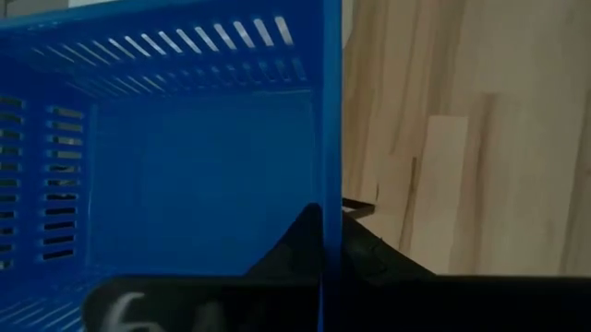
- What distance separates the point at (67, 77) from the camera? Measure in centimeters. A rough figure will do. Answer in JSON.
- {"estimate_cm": 18}
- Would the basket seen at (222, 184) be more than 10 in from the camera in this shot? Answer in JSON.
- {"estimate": false}
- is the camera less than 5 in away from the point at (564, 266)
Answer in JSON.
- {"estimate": false}
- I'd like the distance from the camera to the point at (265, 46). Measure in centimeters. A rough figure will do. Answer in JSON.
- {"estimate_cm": 14}
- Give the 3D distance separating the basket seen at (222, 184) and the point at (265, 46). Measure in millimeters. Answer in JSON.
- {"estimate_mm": 86}
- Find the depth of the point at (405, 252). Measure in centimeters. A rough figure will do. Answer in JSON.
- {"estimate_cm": 36}
